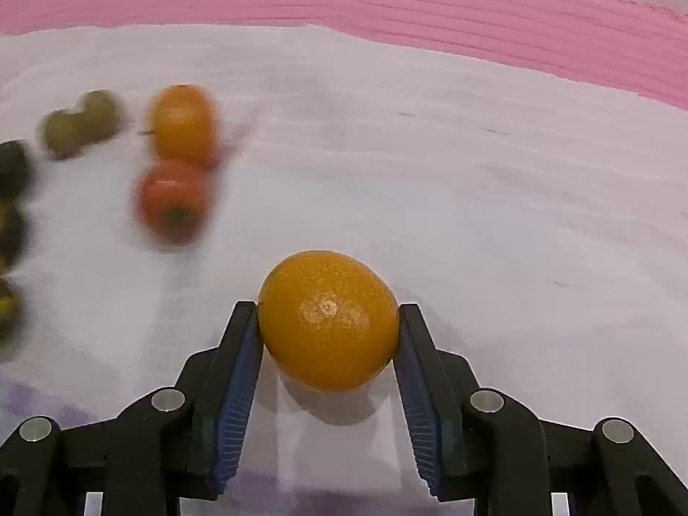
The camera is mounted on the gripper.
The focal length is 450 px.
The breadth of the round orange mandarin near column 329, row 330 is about 3 centimeters.
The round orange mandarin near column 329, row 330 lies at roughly 10 centimeters from the camera.
